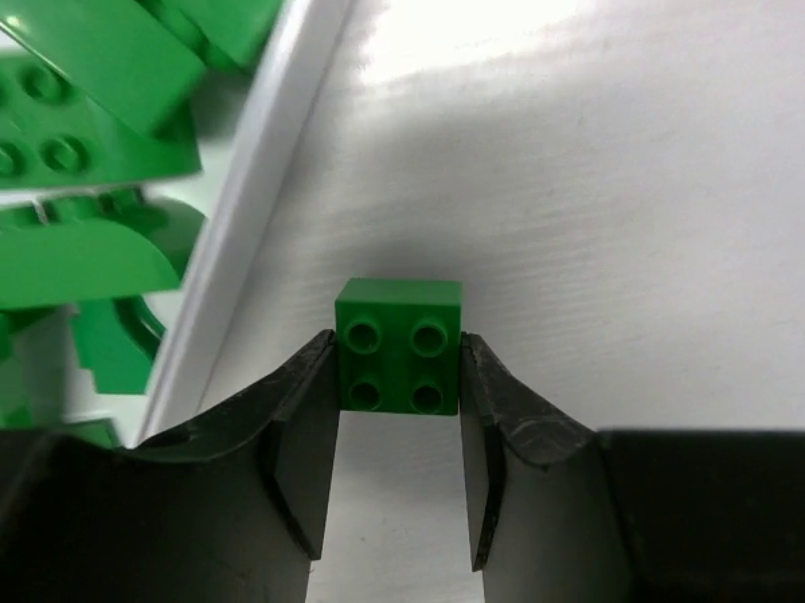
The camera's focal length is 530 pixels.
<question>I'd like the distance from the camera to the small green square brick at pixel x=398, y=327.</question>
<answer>129 mm.</answer>
